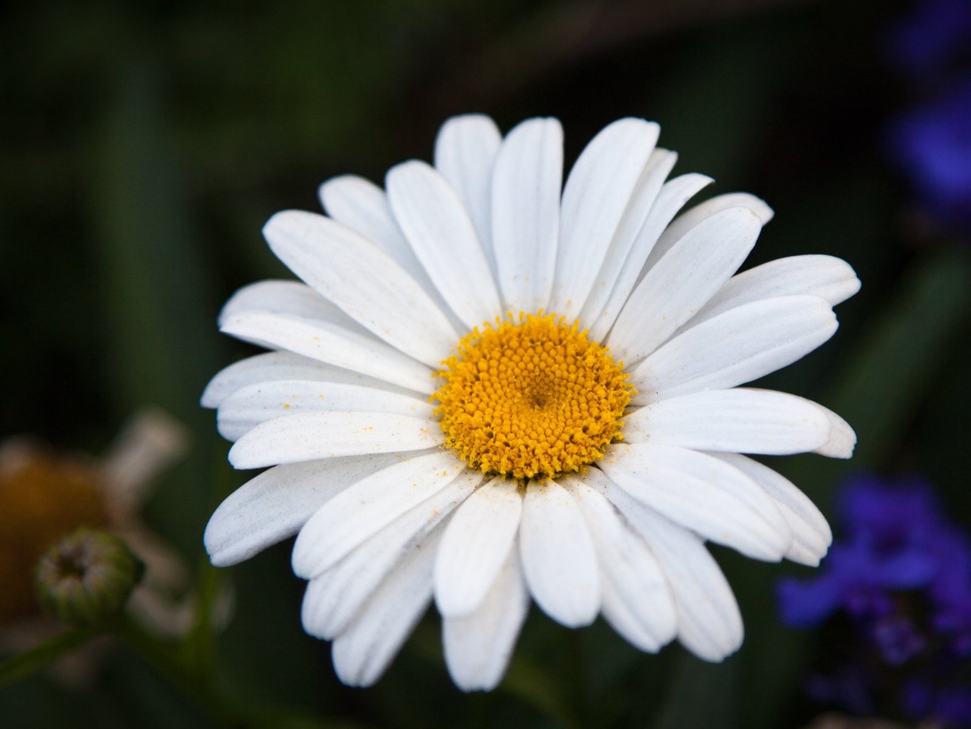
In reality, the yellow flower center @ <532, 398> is 21 millimeters wide.
